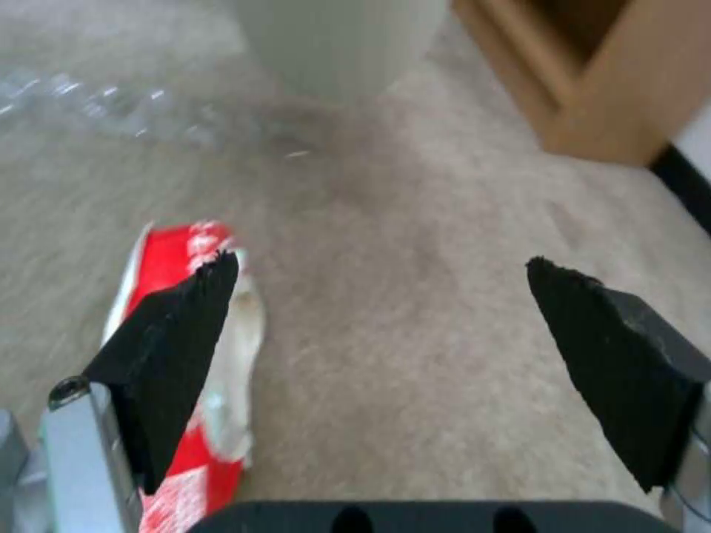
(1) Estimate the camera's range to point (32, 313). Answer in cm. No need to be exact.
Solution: 22 cm
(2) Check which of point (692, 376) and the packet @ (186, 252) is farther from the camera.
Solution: the packet @ (186, 252)
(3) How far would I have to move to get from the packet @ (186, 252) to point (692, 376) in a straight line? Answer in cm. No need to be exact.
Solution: 25 cm
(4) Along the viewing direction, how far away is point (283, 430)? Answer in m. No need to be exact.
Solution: 0.24 m
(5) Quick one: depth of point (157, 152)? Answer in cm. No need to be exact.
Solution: 32 cm
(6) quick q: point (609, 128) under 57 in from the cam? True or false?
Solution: true
